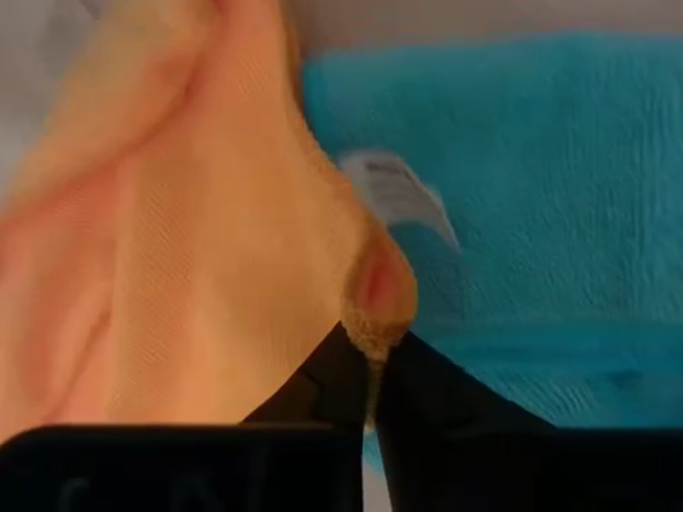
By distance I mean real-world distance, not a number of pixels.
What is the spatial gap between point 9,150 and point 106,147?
0.295ft

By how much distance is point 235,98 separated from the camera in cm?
14.6

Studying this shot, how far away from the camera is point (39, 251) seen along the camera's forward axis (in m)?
0.205

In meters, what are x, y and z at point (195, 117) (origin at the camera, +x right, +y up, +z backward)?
(-0.050, 0.047, -0.156)

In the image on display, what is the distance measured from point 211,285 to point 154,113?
0.213ft

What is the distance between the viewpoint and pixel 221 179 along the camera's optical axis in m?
0.153

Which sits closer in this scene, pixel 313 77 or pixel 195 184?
pixel 313 77

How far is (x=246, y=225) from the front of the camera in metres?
0.148

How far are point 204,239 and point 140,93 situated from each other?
57 mm

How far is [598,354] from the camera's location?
0.383 ft

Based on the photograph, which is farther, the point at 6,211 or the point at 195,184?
the point at 6,211

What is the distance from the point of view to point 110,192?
18.0 centimetres

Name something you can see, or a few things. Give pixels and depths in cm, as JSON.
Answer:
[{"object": "white label", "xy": [393, 192], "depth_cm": 12.6}]

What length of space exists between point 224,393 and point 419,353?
97 mm

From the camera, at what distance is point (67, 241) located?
0.648ft

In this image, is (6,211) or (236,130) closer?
(236,130)

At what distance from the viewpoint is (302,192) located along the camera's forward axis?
132mm

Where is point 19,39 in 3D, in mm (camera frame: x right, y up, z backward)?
(-148, 99, -206)
